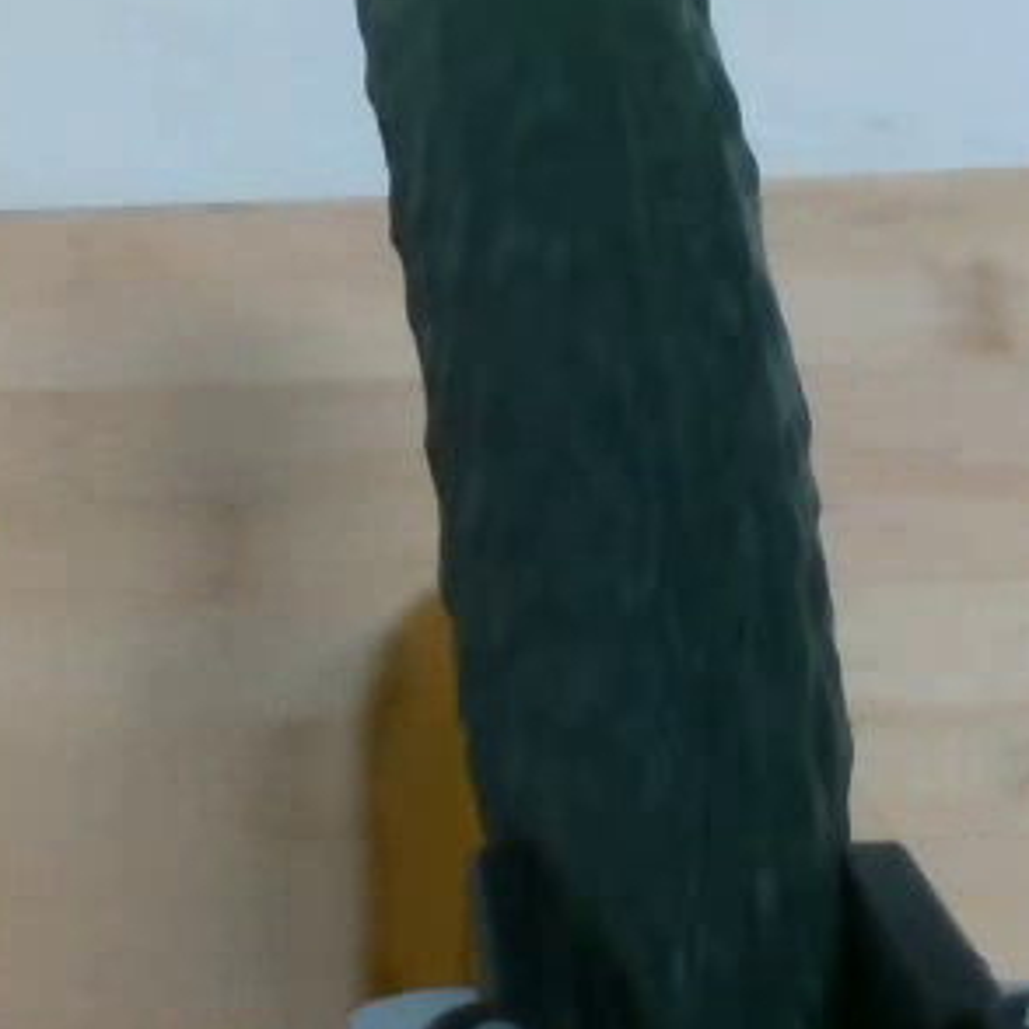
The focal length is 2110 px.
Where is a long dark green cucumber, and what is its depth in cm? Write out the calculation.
Position in the image: (614, 439)
Edges: (449, 609), (819, 555)
Span in the image = √((819 - 449)² + (609 - 555)²) = 374 px
Real span ≈ 3.3 cm
Distance = focal length × real span / span in the image = 2110 × 3.3 / 374 = 18.6 cm
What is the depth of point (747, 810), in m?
0.174
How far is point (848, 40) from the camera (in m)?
0.441
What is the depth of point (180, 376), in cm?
41.6
